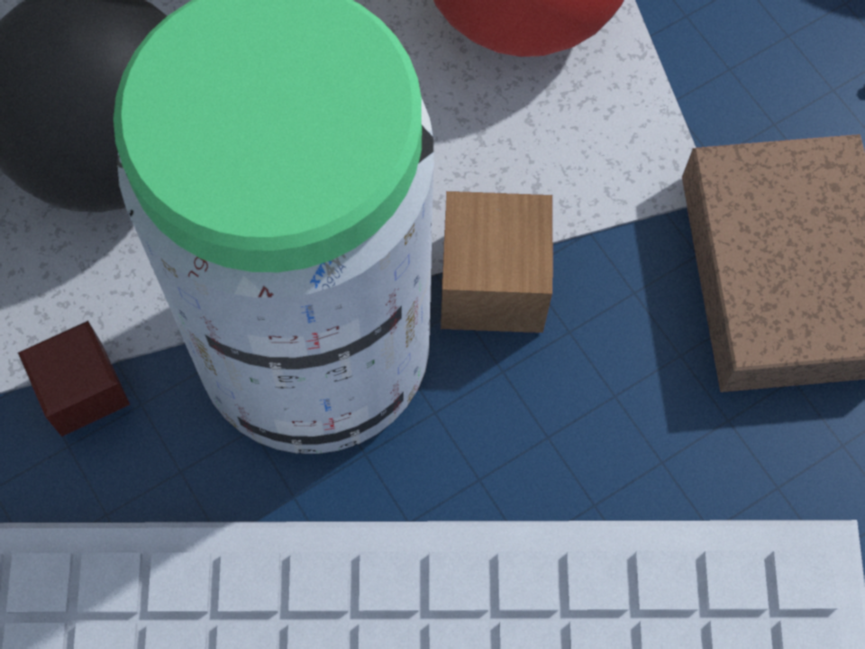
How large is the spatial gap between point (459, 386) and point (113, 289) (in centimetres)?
11.0

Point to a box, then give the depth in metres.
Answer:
[781,259], 0.411 metres

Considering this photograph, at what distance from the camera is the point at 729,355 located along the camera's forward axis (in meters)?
0.403

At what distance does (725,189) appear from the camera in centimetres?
41.9

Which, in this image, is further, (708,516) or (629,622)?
(708,516)

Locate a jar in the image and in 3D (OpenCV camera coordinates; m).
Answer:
(286, 210), at (-0.029, -0.023, 0.278)

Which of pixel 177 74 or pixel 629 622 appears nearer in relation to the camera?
pixel 177 74

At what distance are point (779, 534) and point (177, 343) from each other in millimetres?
184

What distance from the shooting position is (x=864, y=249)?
41.3 centimetres

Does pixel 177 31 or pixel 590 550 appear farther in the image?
pixel 590 550

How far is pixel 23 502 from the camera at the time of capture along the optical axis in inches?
15.92

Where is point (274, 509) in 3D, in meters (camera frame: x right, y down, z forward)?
(-0.046, 0.054, 0.405)

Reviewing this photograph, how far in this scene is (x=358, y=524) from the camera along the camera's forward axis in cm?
39.0

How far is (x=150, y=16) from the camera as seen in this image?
0.398 meters

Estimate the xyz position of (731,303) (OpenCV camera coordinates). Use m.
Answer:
(0.087, -0.006, 0.406)

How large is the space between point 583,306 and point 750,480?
72 mm

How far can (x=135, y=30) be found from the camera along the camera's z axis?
39.0 centimetres

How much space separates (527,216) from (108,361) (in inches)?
5.04

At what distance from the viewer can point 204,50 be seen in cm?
29.1
